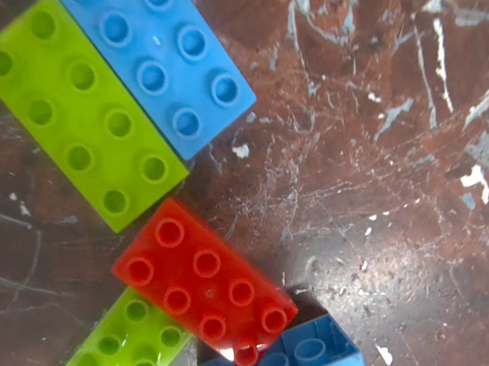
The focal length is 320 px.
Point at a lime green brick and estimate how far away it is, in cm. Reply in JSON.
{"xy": [42, 66], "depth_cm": 9.5}
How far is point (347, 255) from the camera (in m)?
0.142
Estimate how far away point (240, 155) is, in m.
0.128
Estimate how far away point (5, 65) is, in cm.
9.5
